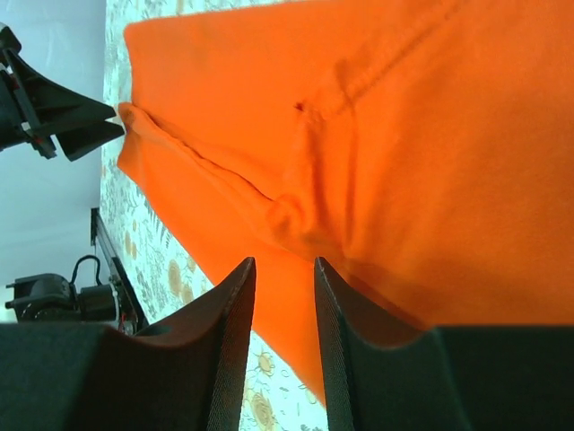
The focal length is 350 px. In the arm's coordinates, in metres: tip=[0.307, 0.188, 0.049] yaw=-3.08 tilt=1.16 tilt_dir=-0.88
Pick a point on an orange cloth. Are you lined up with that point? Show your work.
Orange cloth: pixel (389, 139)
Spot straight below the gripper: (336, 258)
Error right in the image ≈ 0.030 m
Error up in the image ≈ 0.051 m
Image right, in the arm's axes = (cos(yaw), sin(yaw)) = (cos(-3.08), sin(-3.08)) = (-0.998, -0.062)
Image up, in the arm's axes = (-sin(yaw), cos(yaw)) = (0.062, -0.998)
Move = error right × image right + error up × image up = 0.030 × (-0.998, -0.062) + 0.051 × (0.062, -0.998) = (-0.027, -0.053) m
Goal = tip + move = (0.307, 0.188) + (-0.027, -0.053) = (0.280, 0.135) m
Length of the move = √((-0.027)² + (-0.053)²) = 0.059 m
Lined up (within 0.02 m)? 0.059 ≥ 0.02, so no
